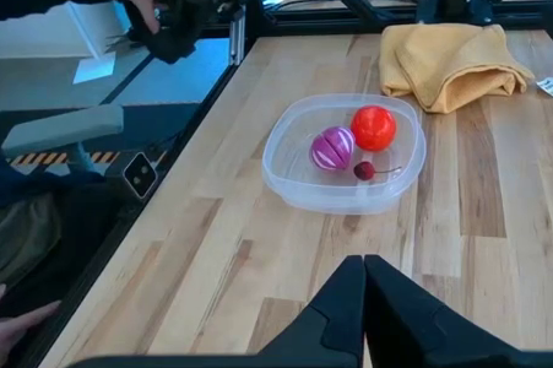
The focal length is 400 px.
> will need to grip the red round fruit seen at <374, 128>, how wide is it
roughly 2.0 inches
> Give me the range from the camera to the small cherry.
roughly 17.6 inches
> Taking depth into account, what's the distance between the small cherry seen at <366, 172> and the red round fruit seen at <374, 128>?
roughly 2.1 inches
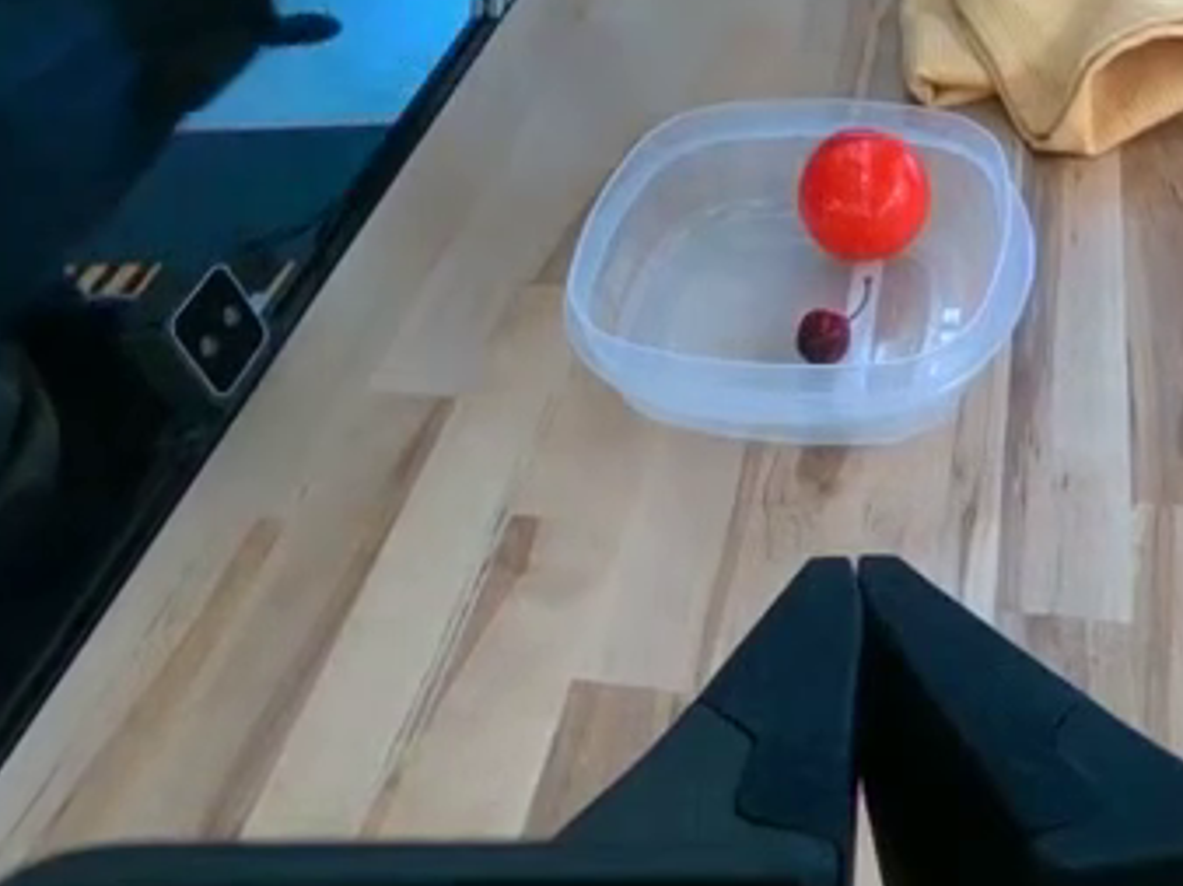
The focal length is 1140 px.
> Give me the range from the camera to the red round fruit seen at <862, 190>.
roughly 18.0 inches
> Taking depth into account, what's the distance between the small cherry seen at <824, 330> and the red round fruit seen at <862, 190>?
roughly 2.3 inches
